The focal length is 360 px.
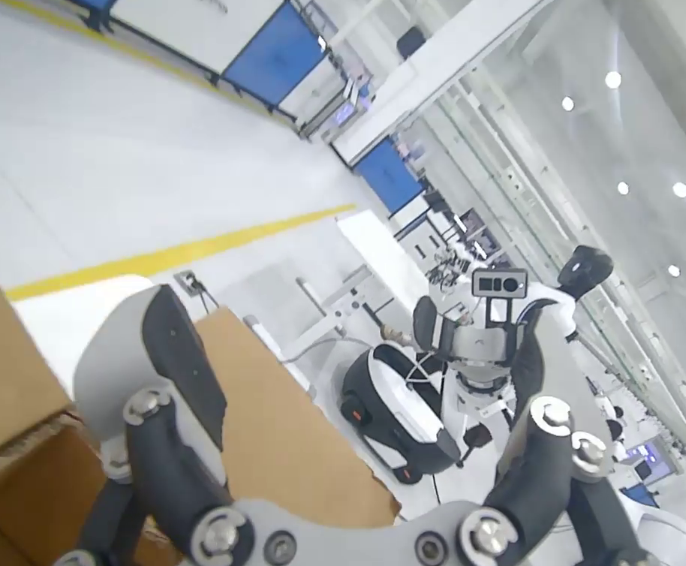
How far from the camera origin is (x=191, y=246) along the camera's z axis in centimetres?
171.8

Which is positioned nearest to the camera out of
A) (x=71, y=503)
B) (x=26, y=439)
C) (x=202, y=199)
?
(x=26, y=439)

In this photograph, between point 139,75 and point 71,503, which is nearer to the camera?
point 71,503

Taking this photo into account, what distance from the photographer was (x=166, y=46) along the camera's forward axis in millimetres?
2823

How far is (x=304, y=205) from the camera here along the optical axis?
3584 millimetres

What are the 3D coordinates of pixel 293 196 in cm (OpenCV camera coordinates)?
(-46.9, -82.5, 346.2)

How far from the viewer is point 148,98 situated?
2306 mm

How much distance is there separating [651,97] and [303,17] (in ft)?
19.933

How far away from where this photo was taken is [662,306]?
6.632 metres

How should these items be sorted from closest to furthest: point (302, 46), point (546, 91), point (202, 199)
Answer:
point (202, 199) → point (302, 46) → point (546, 91)

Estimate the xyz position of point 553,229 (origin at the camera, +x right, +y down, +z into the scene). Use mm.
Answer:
(4281, -1098, 7132)

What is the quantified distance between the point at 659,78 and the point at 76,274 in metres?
8.183

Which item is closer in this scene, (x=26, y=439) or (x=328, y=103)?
(x=26, y=439)

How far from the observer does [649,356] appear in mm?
6591

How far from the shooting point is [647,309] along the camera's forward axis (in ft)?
21.992

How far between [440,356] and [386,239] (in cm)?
155.8

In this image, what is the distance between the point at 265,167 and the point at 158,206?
177.8 cm

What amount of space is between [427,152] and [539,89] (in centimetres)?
244.8

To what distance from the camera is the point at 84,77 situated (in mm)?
1853

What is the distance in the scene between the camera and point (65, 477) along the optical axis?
0.194 metres

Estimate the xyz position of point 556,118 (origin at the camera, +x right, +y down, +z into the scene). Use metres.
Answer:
(4.164, -3.220, 6.839)

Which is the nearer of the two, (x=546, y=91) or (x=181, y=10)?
(x=181, y=10)

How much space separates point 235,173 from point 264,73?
1.957 meters
